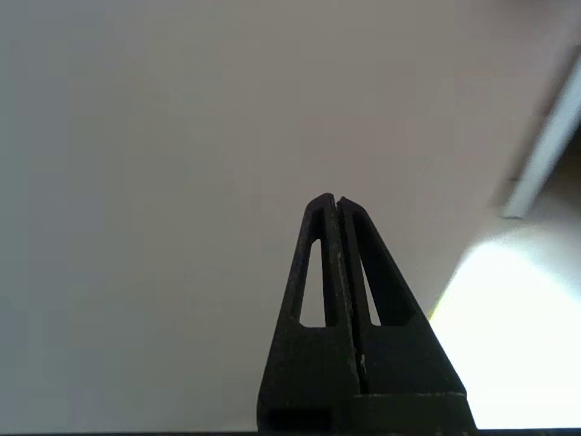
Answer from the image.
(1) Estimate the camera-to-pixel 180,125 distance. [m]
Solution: about 0.359 metres
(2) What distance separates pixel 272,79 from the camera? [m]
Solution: about 0.346 metres
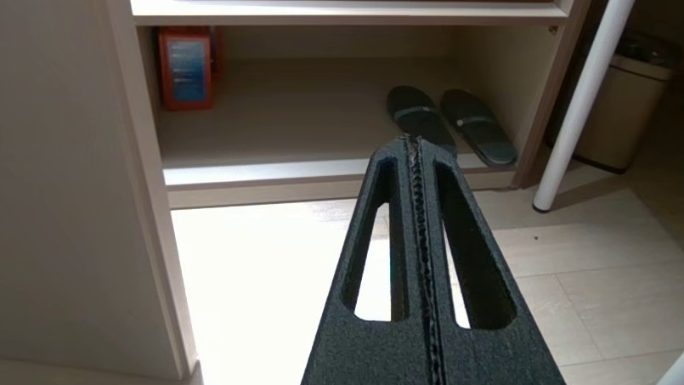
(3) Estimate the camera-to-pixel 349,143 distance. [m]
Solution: about 1.258 metres
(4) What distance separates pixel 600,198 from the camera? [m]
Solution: about 1.276 metres
